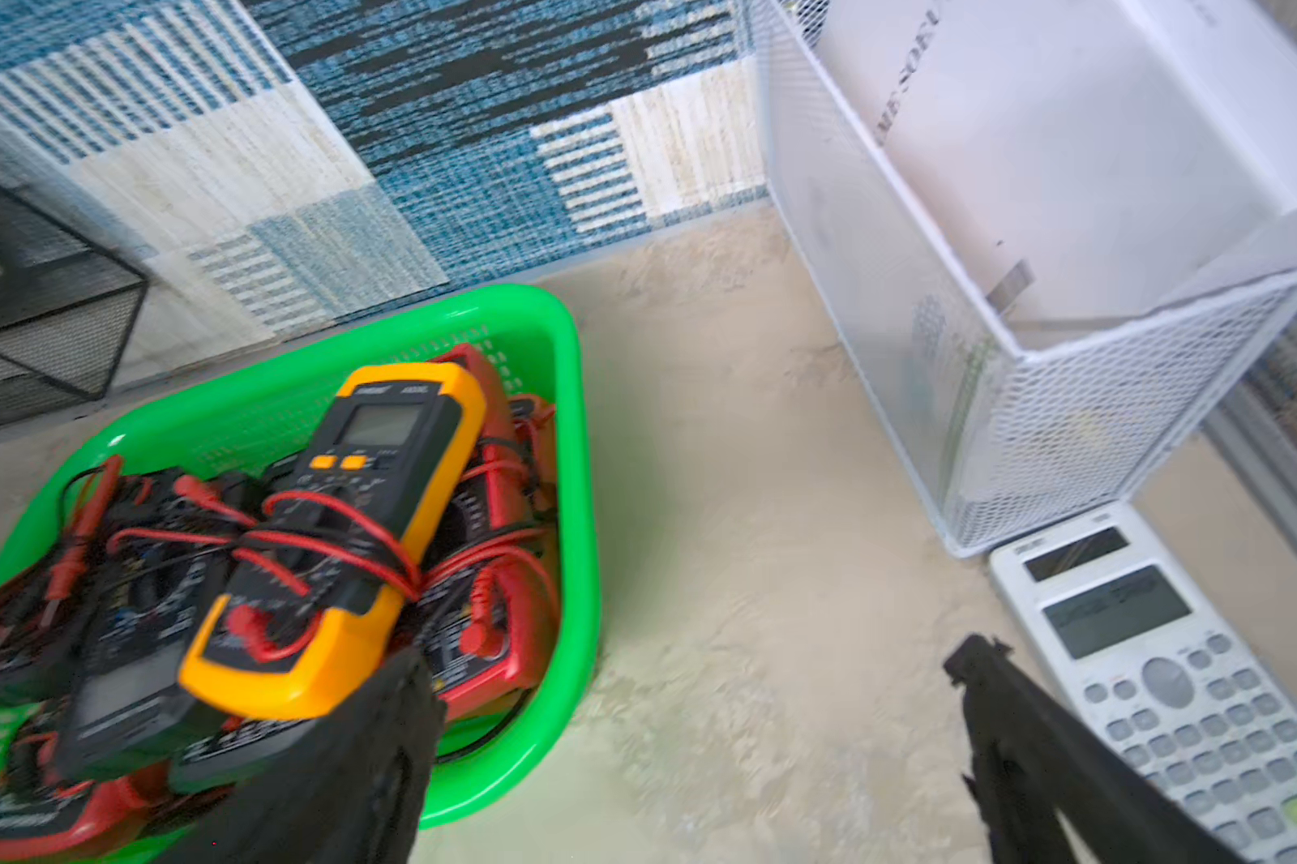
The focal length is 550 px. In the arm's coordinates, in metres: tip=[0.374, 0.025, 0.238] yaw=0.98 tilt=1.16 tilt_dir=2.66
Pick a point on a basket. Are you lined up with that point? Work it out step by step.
Basket: at (580, 481)
Spot straight below the gripper: (802, 790)
Error right in the picture ≈ -0.087 m
Error up in the picture ≈ 0.109 m
Picture right, in the arm's axes = (cos(yaw), sin(yaw)) = (cos(0.98), sin(0.98)) = (0.557, 0.830)
Picture up, in the arm's axes = (-sin(yaw), cos(yaw)) = (-0.830, 0.557)
Move = error right * picture right + error up * picture up = -0.087 * (0.557, 0.830) + 0.109 * (-0.830, 0.557) = (-0.139, -0.011) m
Goal = tip + move = (0.374, 0.025) + (-0.139, -0.011) = (0.235, 0.014) m
Distance to move = sqrt((-0.139)^2 + (-0.011)^2) = 0.139 m
Lined up (within 0.02 m)? 0.139 >= 0.02, so no
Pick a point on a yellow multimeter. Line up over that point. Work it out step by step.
Yellow multimeter: at (349, 533)
Spot straight below the gripper: (802, 790)
Error right in the picture ≈ -0.159 m
Error up in the picture ≈ 0.069 m
Picture right, in the arm's axes = (cos(yaw), sin(yaw)) = (cos(0.98), sin(0.98)) = (0.557, 0.830)
Picture up, in the arm's axes = (-sin(yaw), cos(yaw)) = (-0.830, 0.557)
Move = error right * picture right + error up * picture up = -0.159 * (0.557, 0.830) + 0.069 * (-0.830, 0.557) = (-0.146, -0.094) m
Goal = tip + move = (0.374, 0.025) + (-0.146, -0.094) = (0.228, -0.069) m
Distance to move = sqrt((-0.146)^2 + (-0.094)^2) = 0.174 m
Lined up already (within 0.02 m)? 0.174 >= 0.02, so no
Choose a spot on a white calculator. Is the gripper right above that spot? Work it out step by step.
White calculator: at (1172, 675)
Spot straight below the gripper: (802, 790)
Error right in the picture ≈ 0.170 m
Error up in the picture ≈ 0.038 m
Picture right, in the arm's axes = (cos(yaw), sin(yaw)) = (cos(0.98), sin(0.98)) = (0.557, 0.830)
Picture up, in the arm's axes = (-sin(yaw), cos(yaw)) = (-0.830, 0.557)
Move = error right * picture right + error up * picture up = 0.170 * (0.557, 0.830) + 0.038 * (-0.830, 0.557) = (0.063, 0.162) m
Goal = tip + move = (0.374, 0.025) + (0.063, 0.162) = (0.437, 0.187) m
Distance to move = sqrt(0.063^2 + 0.162^2) = 0.174 m
Lined up (within 0.02 m)? 0.174 >= 0.02, so no
